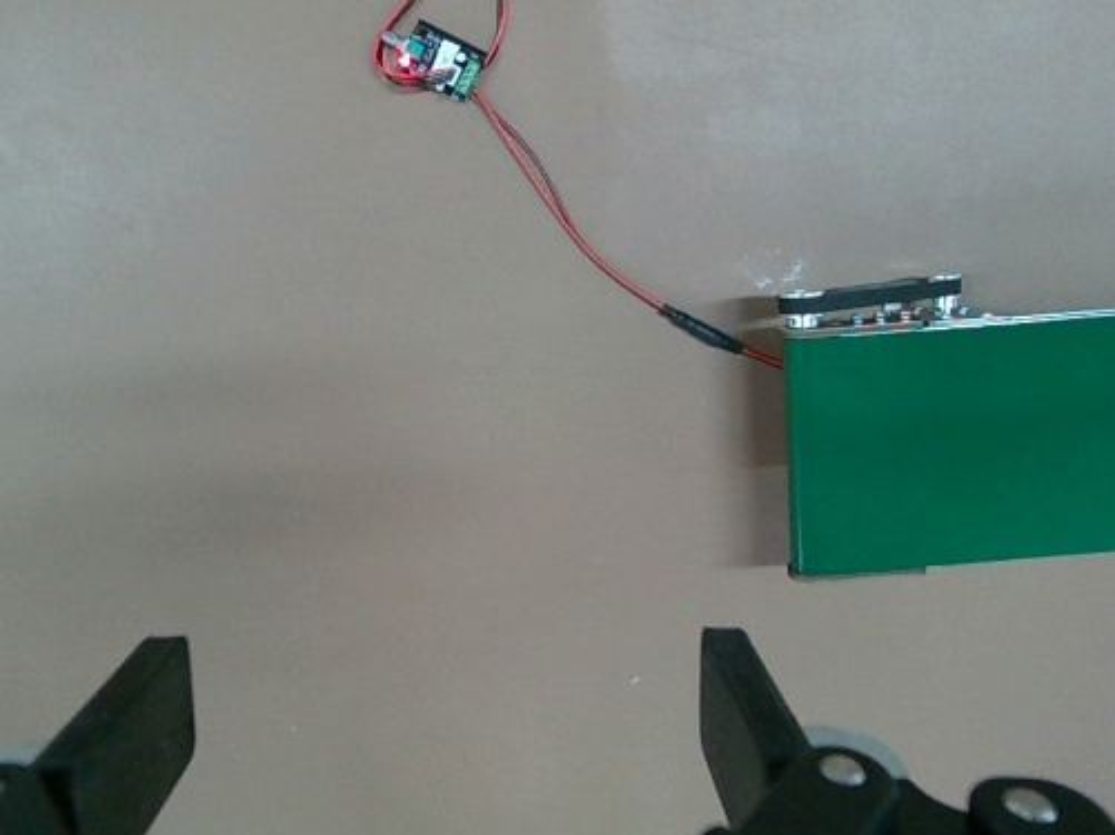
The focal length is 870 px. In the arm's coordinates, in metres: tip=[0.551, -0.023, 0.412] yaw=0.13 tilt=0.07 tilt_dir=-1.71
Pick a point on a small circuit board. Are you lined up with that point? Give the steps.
Small circuit board: pixel (441, 54)
Where the gripper would land: (501, 323)
Error right in the picture ~ -0.035 m
Error up in the picture ~ 0.174 m
Picture right, in the arm's axes = (cos(yaw), sin(yaw)) = (cos(0.13), sin(0.13)) = (0.992, 0.130)
Picture up, in the arm's axes = (-sin(yaw), cos(yaw)) = (-0.130, 0.992)
Move = error right * picture right + error up * picture up = -0.035 * (0.992, 0.130) + 0.174 * (-0.130, 0.992) = (-0.057, 0.168) m
Target = tip + move = (0.551, -0.023) + (-0.057, 0.168) = (0.494, 0.145) m
Distance to move = sqrt((-0.057)**2 + 0.168**2) = 0.177 m
Lined up (within 0.02 m)? 0.177 >= 0.02, so no
